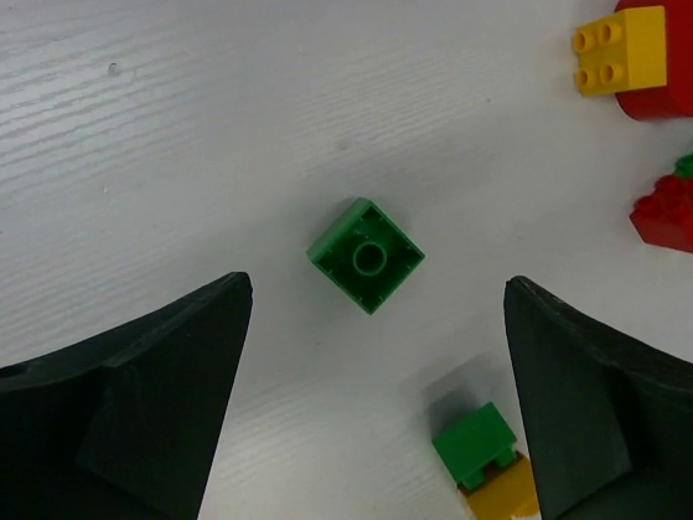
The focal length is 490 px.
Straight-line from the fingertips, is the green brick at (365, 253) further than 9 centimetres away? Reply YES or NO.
NO
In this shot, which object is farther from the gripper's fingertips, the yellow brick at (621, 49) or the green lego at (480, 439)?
the yellow brick
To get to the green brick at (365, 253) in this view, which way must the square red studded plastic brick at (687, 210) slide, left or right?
left
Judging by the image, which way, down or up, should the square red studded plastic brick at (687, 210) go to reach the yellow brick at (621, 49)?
up
